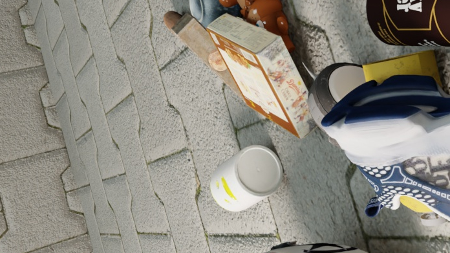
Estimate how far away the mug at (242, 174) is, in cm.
91.8
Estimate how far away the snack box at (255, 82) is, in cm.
78.8
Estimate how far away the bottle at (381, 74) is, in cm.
57.8
